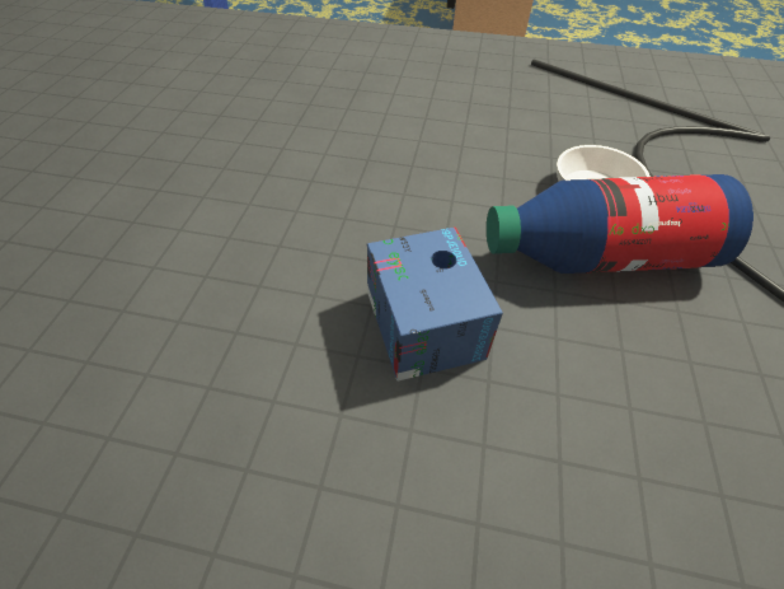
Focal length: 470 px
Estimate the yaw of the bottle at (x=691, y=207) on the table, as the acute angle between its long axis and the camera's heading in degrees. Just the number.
83
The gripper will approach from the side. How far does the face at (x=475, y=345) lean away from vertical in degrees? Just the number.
0
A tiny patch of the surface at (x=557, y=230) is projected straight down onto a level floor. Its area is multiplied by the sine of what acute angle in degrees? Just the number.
33
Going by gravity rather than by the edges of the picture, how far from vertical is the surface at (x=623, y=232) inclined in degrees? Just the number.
36
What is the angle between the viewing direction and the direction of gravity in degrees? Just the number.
39
